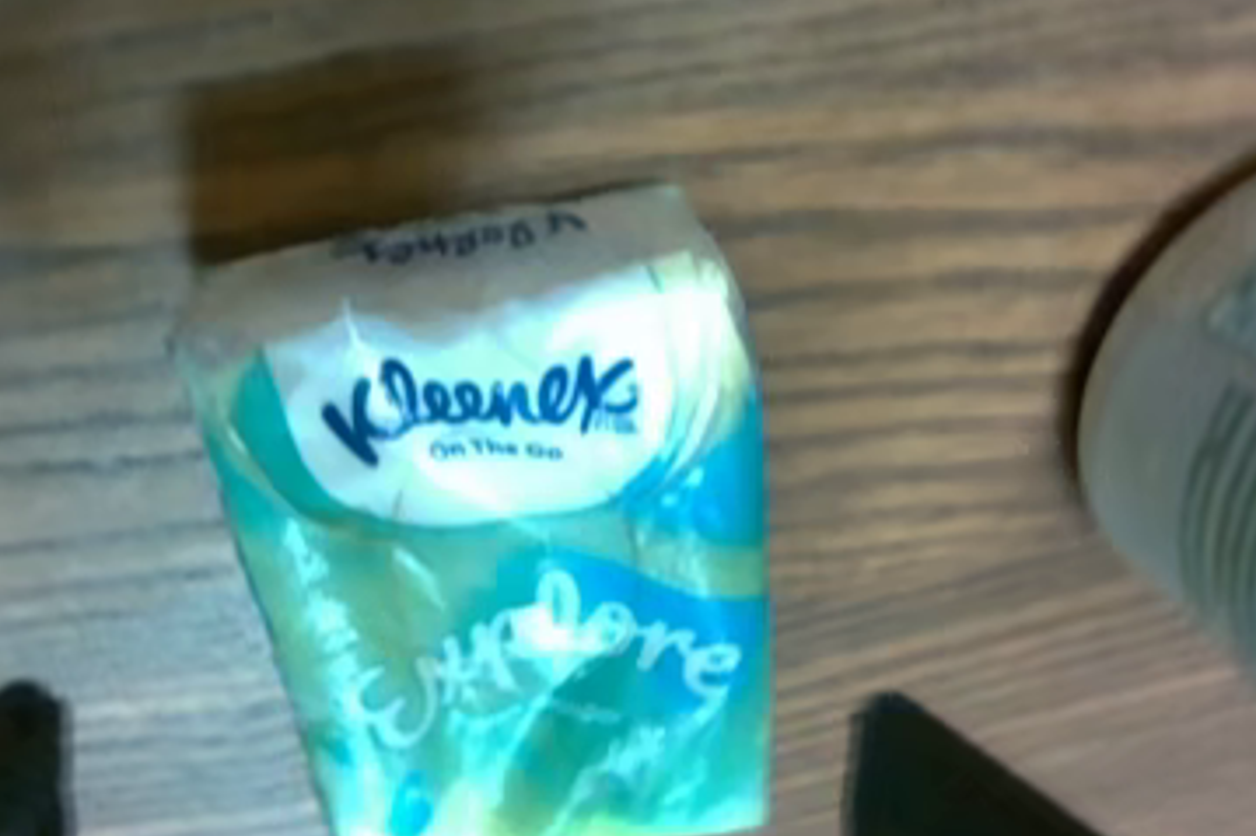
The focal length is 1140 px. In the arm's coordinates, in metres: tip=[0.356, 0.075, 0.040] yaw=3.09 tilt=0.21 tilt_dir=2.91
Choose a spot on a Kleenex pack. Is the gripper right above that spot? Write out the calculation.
Kleenex pack: pixel (477, 400)
Where the gripper would land: (446, 598)
Offset right in the picture ≈ 0.003 m
Offset up in the picture ≈ 0.022 m
Picture right, in the arm's axes = (cos(yaw), sin(yaw)) = (cos(3.09), sin(3.09)) = (-0.999, 0.052)
Picture up, in the arm's axes = (-sin(yaw), cos(yaw)) = (-0.052, -0.999)
Move = offset right × picture right + offset up × picture up = 0.003 × (-0.999, 0.052) + 0.022 × (-0.052, -0.999) = (-0.004, -0.022) m
Goal = tip + move = (0.356, 0.075) + (-0.004, -0.022) = (0.352, 0.053) m
Length of the move = √((-0.004)² + (-0.022)²) = 0.022 m
Lined up (within 0.02 m)? 0.022 ≥ 0.02, so no
